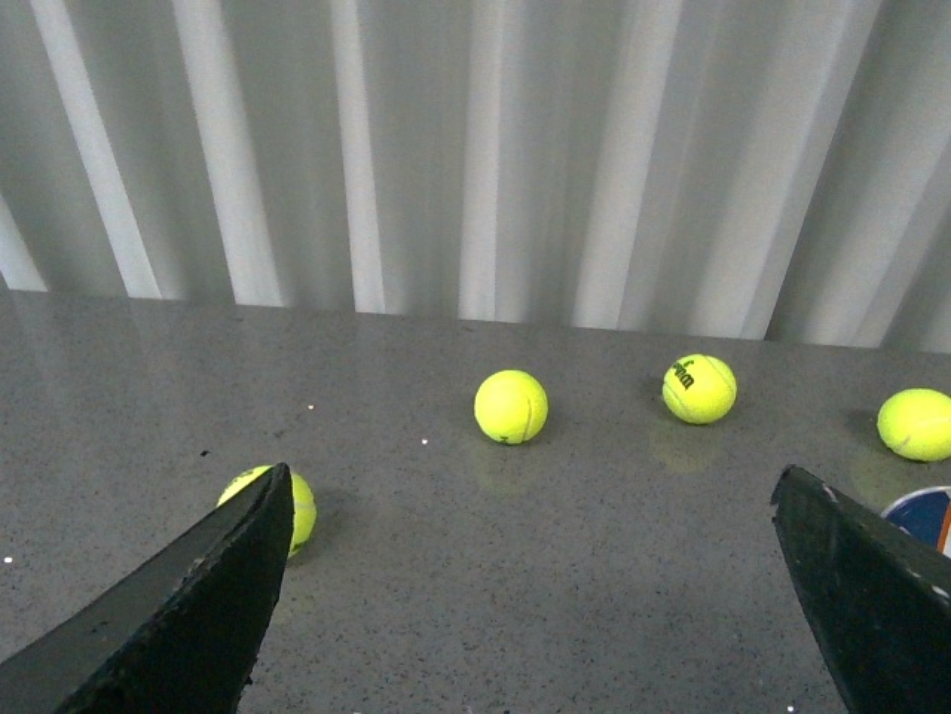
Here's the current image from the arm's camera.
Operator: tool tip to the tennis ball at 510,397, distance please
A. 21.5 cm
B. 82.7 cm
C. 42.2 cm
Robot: C. 42.2 cm
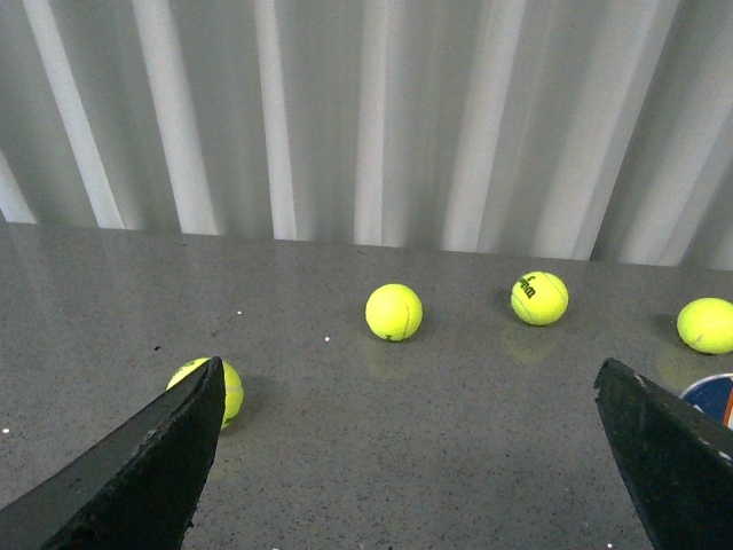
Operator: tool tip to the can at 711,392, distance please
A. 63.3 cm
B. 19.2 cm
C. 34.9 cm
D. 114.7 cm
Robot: C. 34.9 cm
